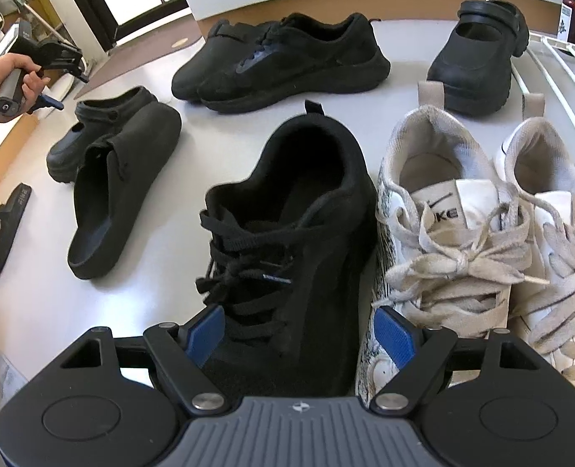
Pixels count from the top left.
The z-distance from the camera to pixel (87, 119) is forty-five centimetres.
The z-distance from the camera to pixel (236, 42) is forty-eight centimetres.
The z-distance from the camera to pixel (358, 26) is thirty-three centimetres.
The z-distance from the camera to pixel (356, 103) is thirty-nine centimetres.
